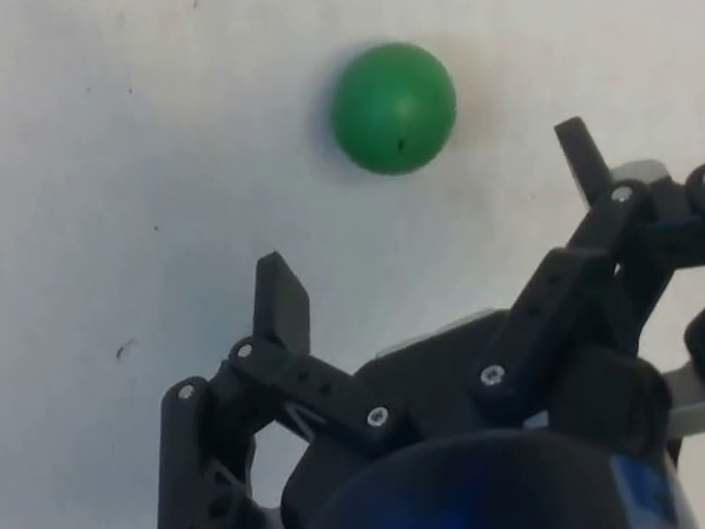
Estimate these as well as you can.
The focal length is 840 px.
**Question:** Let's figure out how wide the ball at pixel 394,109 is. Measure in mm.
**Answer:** 43 mm

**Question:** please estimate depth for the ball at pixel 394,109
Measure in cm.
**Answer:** 27.8 cm

